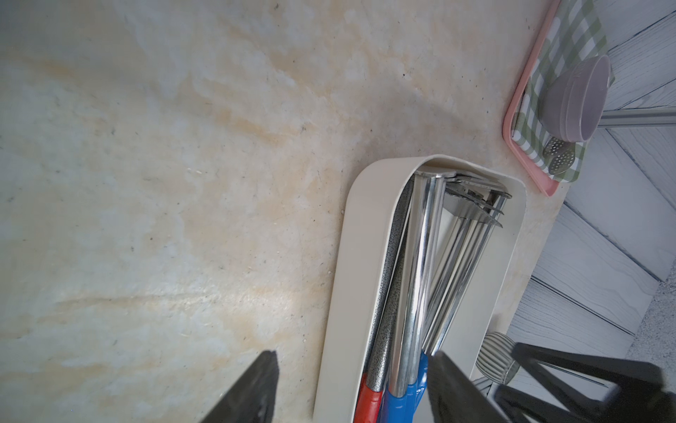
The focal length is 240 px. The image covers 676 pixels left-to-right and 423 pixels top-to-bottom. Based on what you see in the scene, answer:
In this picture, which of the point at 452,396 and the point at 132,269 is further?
the point at 132,269

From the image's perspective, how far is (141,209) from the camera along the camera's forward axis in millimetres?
160

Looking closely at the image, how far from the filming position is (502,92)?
1.150 ft

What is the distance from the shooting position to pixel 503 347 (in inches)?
20.28

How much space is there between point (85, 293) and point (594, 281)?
0.987 meters

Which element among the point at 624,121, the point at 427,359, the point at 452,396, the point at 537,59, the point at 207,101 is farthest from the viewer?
the point at 624,121

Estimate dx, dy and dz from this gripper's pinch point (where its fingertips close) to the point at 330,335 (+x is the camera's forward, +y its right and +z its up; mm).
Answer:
(161, -14, -66)

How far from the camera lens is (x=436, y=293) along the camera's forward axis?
1.081ft

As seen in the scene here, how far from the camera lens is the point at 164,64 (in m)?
0.147

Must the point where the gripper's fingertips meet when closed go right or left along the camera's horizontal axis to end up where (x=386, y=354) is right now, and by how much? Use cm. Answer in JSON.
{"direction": "right", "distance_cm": 4.4}

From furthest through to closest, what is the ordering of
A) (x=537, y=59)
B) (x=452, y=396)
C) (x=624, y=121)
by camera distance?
(x=624, y=121)
(x=537, y=59)
(x=452, y=396)

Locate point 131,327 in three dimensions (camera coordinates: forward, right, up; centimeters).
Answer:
(17.4, -15.7, -7.4)

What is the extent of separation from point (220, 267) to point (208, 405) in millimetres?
134

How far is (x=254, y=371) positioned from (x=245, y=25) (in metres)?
0.197

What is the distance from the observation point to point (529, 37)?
1.141 feet

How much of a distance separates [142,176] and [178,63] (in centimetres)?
7.2

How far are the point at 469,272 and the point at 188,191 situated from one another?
1.083ft

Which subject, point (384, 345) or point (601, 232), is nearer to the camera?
point (384, 345)

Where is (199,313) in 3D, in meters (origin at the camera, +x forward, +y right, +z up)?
(0.199, -0.122, -0.073)

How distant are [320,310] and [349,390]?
0.079 meters

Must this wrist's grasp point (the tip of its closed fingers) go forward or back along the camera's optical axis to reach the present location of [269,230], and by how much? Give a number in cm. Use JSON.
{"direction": "forward", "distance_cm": 11.8}

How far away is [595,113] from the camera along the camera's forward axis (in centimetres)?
39.8

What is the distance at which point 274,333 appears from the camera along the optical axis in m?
0.246

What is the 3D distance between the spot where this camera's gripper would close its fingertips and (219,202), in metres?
0.147

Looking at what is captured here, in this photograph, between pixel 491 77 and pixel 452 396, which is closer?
pixel 452 396

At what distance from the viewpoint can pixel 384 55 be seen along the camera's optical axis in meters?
0.228

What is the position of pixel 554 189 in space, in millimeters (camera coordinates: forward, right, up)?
(554, 494, 68)
